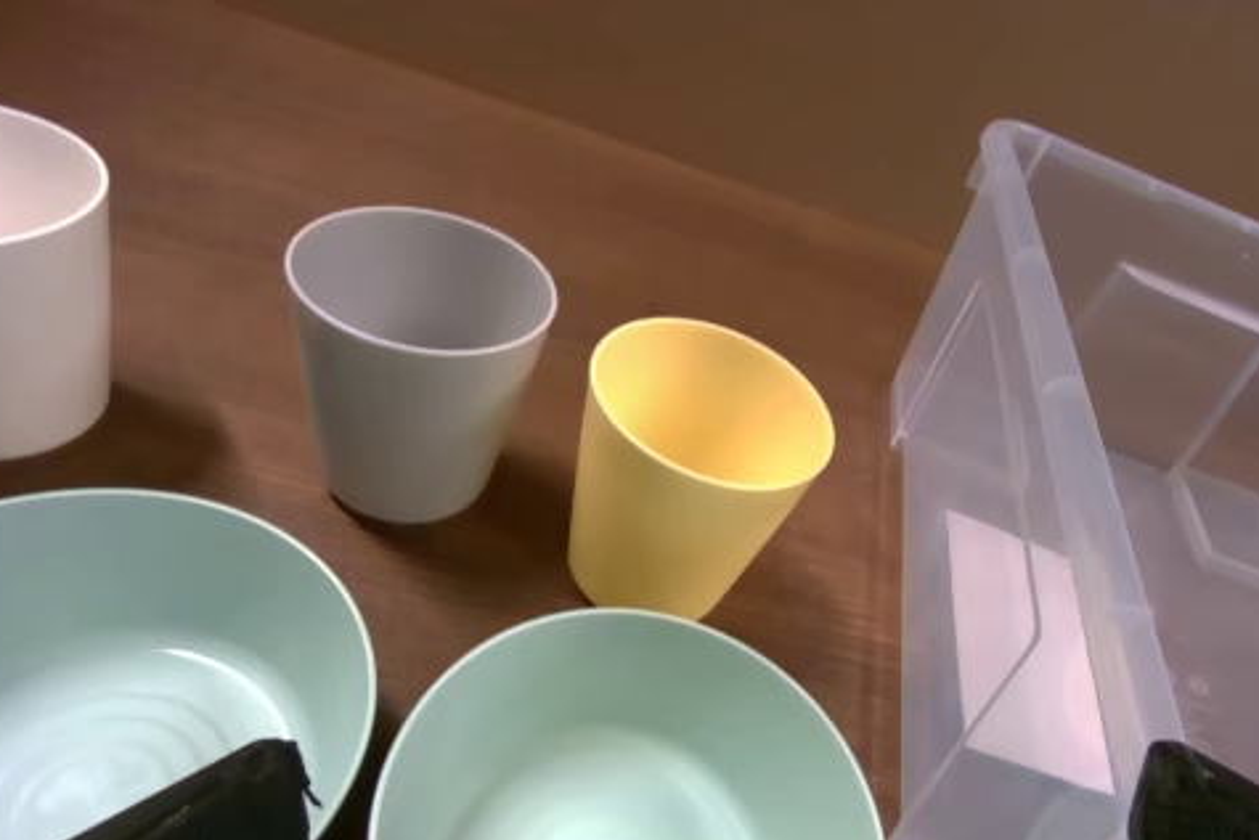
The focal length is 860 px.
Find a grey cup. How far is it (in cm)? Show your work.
Location: (425, 300)
Edges: (421, 210), (421, 520)
Span in pixels = 520 - 210 = 310 px
Actual span: about 10.1 cm
Distance from the camera = focal length * actual span / span in pixels = 860 * 10.1 / 310 = 28.0 cm
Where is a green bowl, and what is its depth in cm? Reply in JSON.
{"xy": [626, 812], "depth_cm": 24.2}
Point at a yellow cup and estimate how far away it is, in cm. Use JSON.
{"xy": [709, 433], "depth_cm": 30.0}
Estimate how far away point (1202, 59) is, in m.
0.523
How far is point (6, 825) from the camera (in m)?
0.193
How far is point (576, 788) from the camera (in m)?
0.241
